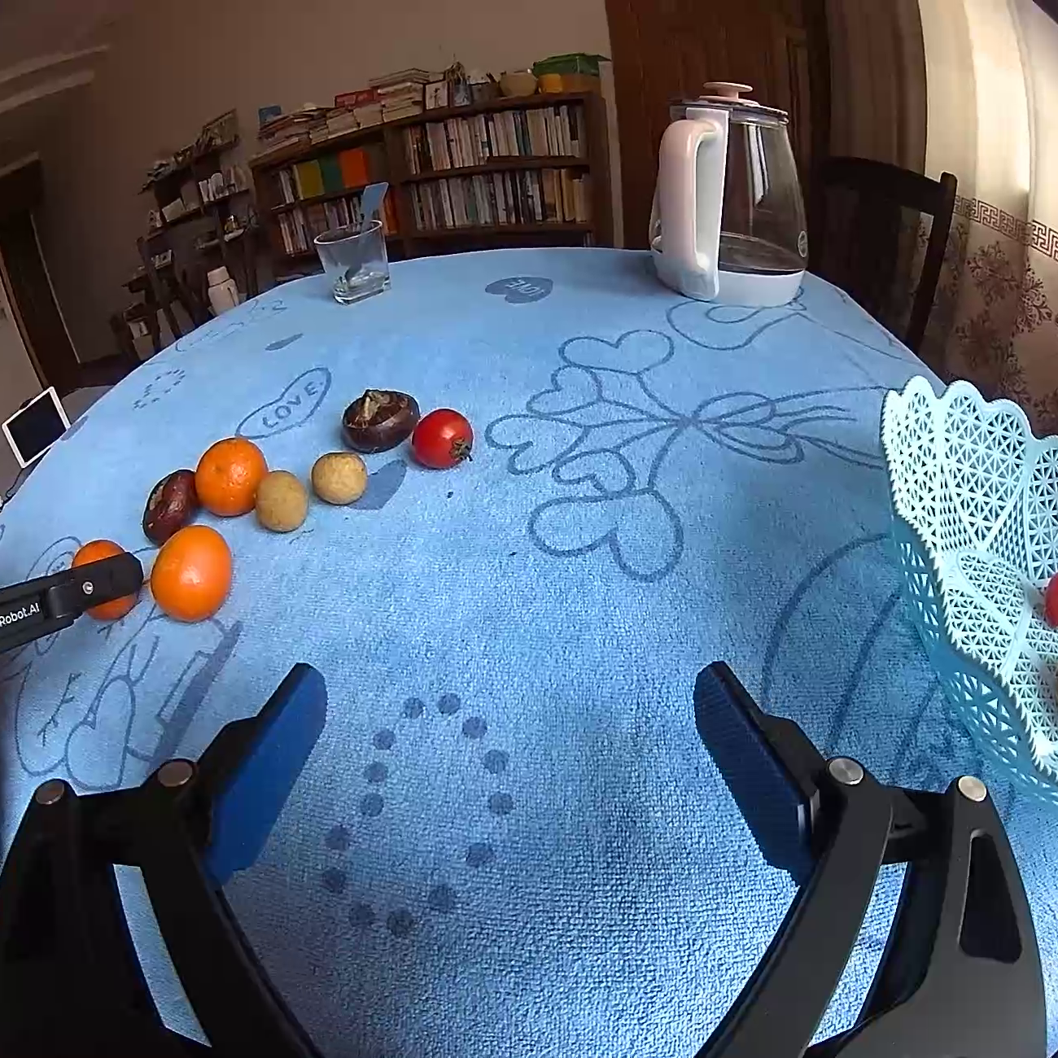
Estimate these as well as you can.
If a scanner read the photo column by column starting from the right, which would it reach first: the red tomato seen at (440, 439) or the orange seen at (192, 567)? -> the red tomato
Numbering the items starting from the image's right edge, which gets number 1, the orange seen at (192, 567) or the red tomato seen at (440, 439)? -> the red tomato
